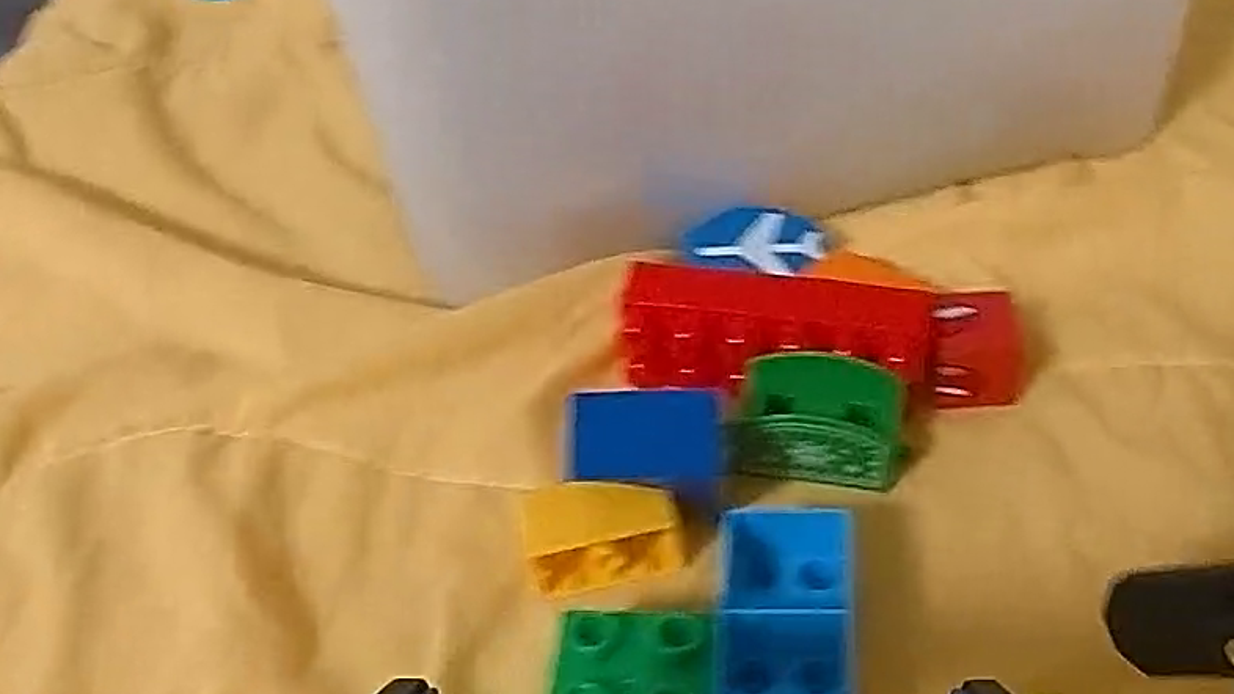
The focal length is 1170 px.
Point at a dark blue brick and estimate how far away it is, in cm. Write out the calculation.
Location: (644, 435)
Edge pixels: (566, 441), (726, 450)
Span in pixels = sqrt((726 - 566)^2 + (450 - 441)^2) = 160 px
True span ≈ 3.1 cm
Depth = focal length * true span / span in pixels = 1170 * 3.1 / 160 = 22.7 cm
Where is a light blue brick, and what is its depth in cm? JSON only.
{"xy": [785, 636], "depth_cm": 20.6}
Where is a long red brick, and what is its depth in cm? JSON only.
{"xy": [774, 322], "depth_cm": 25.6}
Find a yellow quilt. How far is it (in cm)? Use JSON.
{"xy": [99, 424], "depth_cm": 27.5}
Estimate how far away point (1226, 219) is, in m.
0.30
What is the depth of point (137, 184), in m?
0.35
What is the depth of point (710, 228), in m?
0.30
